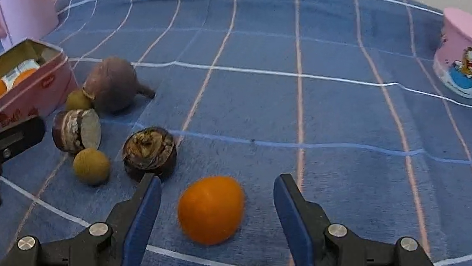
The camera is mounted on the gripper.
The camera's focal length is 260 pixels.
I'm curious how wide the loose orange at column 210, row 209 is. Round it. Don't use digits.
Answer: Three centimetres
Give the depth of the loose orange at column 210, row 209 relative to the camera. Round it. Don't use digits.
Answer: Twelve centimetres
